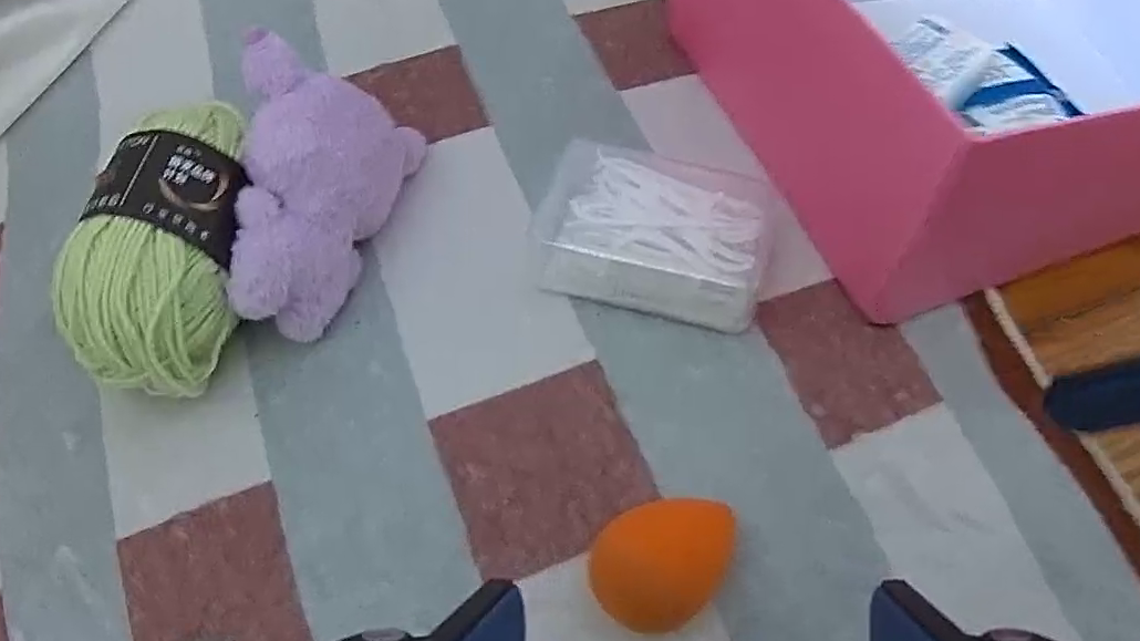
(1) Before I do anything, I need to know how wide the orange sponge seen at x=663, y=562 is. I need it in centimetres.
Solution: 4.5 cm
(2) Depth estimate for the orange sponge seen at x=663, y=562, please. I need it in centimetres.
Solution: 24.6 cm
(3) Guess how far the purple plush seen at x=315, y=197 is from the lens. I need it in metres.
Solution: 0.275 m
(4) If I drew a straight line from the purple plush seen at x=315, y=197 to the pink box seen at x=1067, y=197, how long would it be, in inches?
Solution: 11.3 in
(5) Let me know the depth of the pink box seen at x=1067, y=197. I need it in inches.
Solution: 11.7 in
